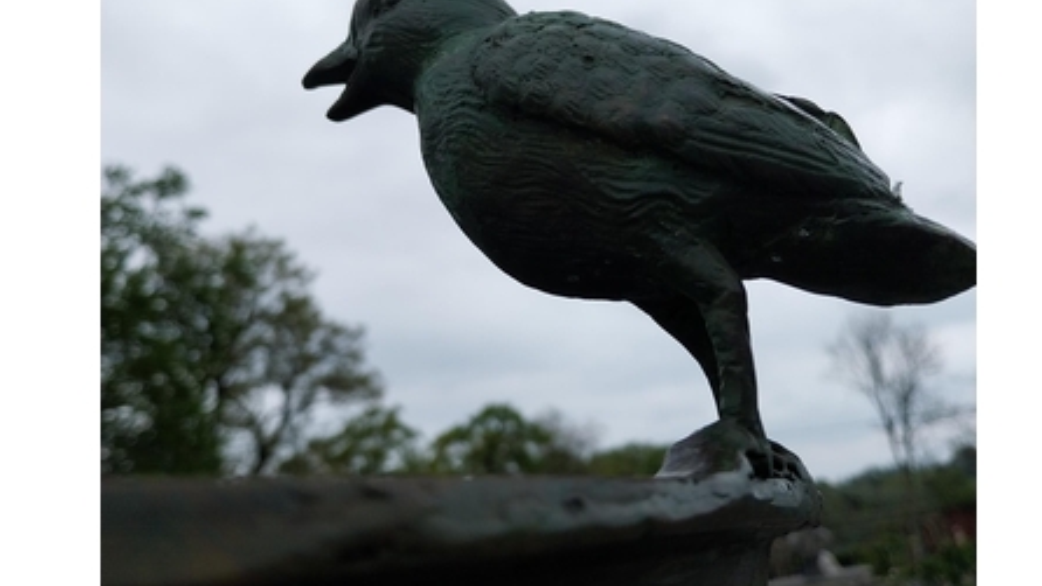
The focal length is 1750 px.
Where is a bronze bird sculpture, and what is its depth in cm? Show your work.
Pixel: (636, 173)
Edges: (351, 24), (940, 300)
Apparent span = √((940 − 351)² + (300 − 24)²) = 650 px
Physical span ≈ 20.0 cm
Distance from the camera = focal length × physical span ÷ apparent span = 1750 × 20.0 ÷ 650 = 53.8 cm
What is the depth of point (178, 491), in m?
0.350
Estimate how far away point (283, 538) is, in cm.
35.7
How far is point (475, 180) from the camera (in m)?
0.542
